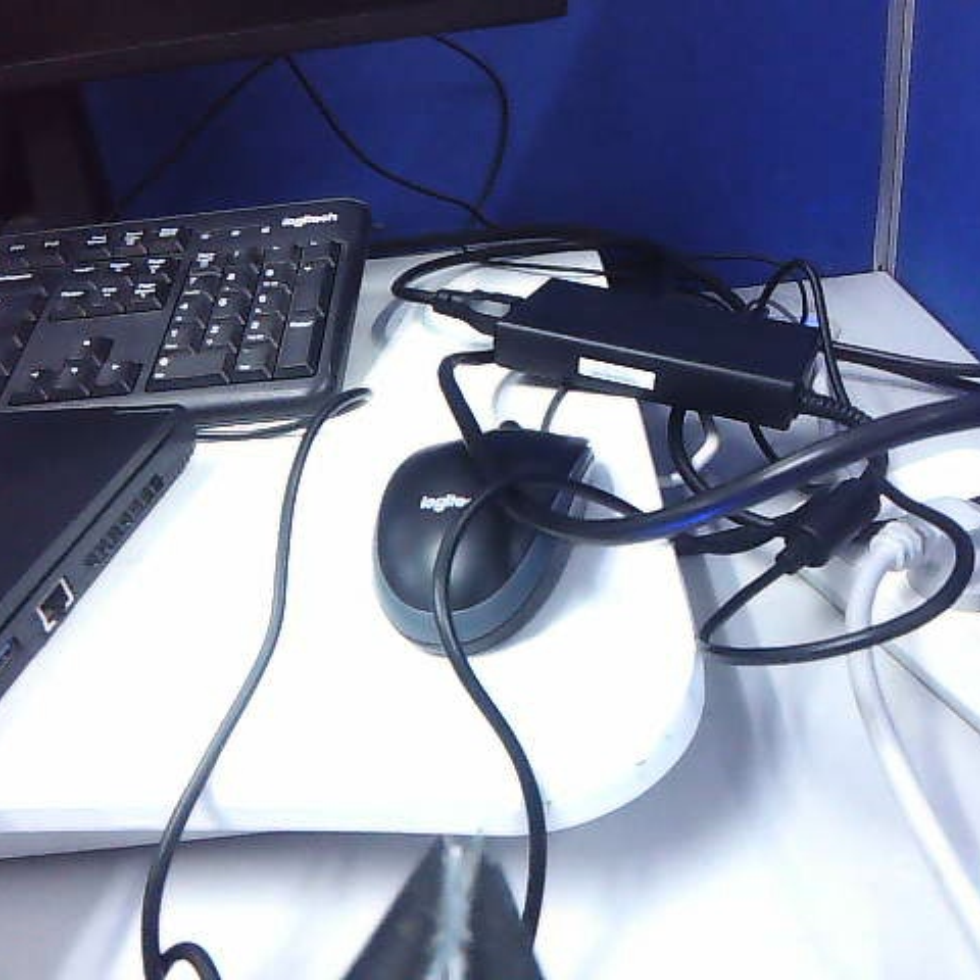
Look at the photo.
The laptop, relative to the gripper: left side or right side?
Left
How distant is the black mouse from the gripper fingertips, in inches?
6.3 in
Suppose you drive the end effector forward by 19 in. Would you still come up short of the laptop? Yes or no?
No
